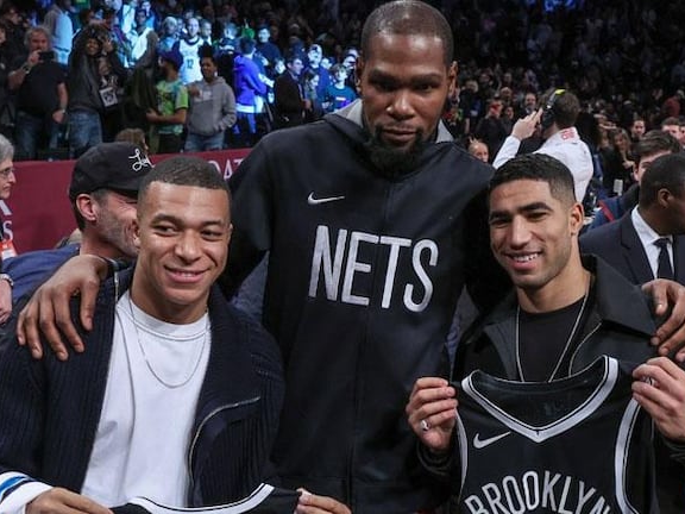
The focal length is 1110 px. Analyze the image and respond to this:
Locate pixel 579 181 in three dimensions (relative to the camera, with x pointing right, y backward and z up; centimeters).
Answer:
(151, -711, 48)

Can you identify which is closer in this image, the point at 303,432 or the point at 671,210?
the point at 303,432

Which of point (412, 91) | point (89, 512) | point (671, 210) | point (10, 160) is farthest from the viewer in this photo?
point (10, 160)

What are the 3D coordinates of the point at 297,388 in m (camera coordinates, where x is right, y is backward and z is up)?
(-0.11, -2.77, -0.33)

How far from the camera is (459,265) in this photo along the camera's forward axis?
279 cm

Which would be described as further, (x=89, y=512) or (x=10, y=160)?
(x=10, y=160)

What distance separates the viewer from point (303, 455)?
9.06 ft

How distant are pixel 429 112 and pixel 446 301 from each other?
0.47 metres

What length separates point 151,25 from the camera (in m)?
14.3

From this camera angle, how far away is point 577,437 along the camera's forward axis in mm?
2575

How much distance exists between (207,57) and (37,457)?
11.1 metres

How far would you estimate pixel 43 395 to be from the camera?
94.0 inches

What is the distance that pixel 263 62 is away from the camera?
1579cm

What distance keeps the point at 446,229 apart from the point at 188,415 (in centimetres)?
79

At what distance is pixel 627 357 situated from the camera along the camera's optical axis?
2609 mm

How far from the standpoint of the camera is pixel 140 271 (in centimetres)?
251

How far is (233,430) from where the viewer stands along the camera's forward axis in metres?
2.50

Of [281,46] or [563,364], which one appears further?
[281,46]

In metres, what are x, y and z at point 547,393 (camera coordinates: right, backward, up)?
(0.47, -2.58, -0.31)

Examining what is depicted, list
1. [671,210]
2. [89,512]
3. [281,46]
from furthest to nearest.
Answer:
[281,46], [671,210], [89,512]

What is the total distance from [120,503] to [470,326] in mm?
967

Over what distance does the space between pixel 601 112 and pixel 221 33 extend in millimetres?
5881

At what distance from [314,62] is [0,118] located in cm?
653
